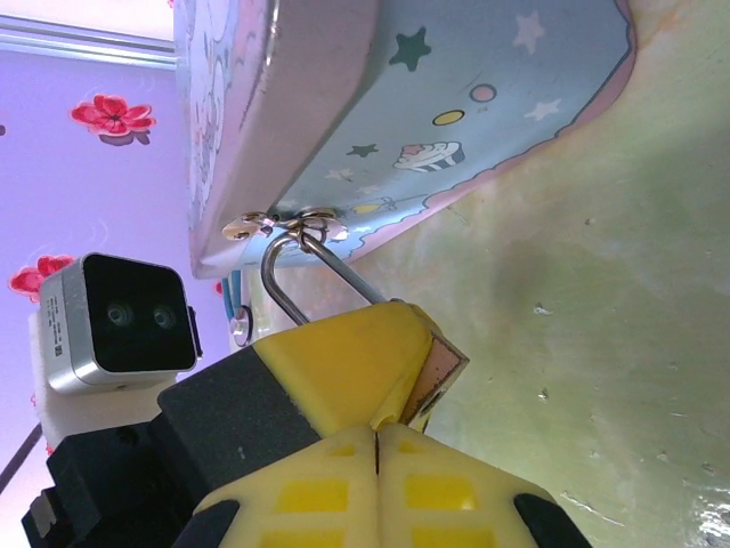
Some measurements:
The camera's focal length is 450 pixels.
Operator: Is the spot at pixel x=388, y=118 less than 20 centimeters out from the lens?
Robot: Yes.
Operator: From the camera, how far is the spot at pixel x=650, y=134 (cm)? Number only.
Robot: 8.7
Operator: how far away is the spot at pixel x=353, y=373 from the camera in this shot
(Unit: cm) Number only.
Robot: 10.2
